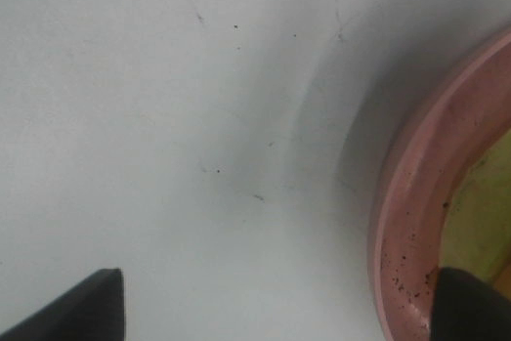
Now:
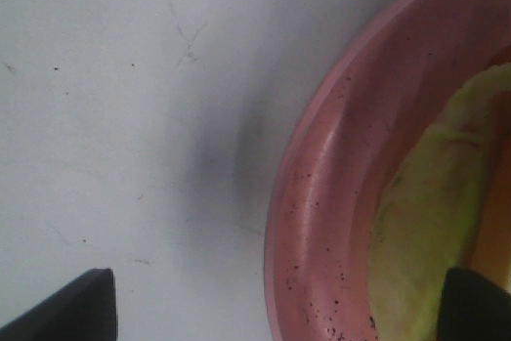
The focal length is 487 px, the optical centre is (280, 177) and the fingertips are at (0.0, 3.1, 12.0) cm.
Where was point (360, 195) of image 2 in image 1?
[442, 173]
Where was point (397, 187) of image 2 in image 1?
[480, 168]
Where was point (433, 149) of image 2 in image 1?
out of view
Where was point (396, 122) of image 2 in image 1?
[482, 119]
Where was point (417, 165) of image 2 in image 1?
[499, 154]
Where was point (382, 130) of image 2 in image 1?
[471, 124]
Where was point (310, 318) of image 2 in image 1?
[383, 265]
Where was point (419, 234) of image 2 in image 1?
[489, 208]
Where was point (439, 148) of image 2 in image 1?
out of view
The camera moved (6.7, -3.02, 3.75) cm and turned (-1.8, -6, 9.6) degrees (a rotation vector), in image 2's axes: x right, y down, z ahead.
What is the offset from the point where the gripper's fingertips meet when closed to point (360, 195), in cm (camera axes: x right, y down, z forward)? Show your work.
In image 1: (442, 173)
Lens distortion: small
Without the rotation = (442, 173) rotated by (1.8, 6, -9.6) degrees = (497, 125)
Disparity in x = 497 - 360 = 137 px
Pixels from centre = 497 - 280 = 217 px
Depth = (focal length * move right - pixels from centre * move ahead) / disparity = (487 * 6.7 - 217 * 3.75) / 137 = (3262.9 - 813.75) / 137 = 2449.15 / 137 = 17.9 cm
Right of the camera = (x - centre x) * depth / focal length = (360 - 280) * 17.9 / 487 = 2.9 cm
Down from the camera = (y - centre y) * depth / focal length = (195 - 177) * 17.9 / 487 = 0.7 cm
From the fingertips = (right, down, depth) - fingertips = (2.9, 0.7, 17.9) - (0.0, 3.1, 12.0) = (2.9, -2.4, 5.9) cm
If I closed now, would that point be between the fingertips? no
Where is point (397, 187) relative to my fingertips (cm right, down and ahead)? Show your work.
In image 1: (480, 168)
Lens distortion: small
Without the rotation = (480, 168) rotated by (1.8, 6, -9.6) degrees = (537, 112)
Disparity in x = 537 - 397 = 140 px
Pixels from centre = 537 - 280 = 257 px
Depth = (focal length * move right - pixels from centre * move ahead) / disparity = (487 * 6.7 - 257 * 3.75) / 140 = (3262.9 - 963.75) / 140 = 2299.15 / 140 = 16.4 cm
Right of the camera = (x - centre x) * depth / focal length = (397 - 280) * 16.4 / 487 = 3.9 cm
Down from the camera = (y - centre y) * depth / focal length = (187 - 177) * 16.4 / 487 = 0.3 cm
From the fingertips = (right, down, depth) - fingertips = (3.9, 0.3, 16.4) - (0.0, 3.1, 12.0) = (3.9, -2.8, 4.4) cm
If I closed now, would that point be between the fingertips? no
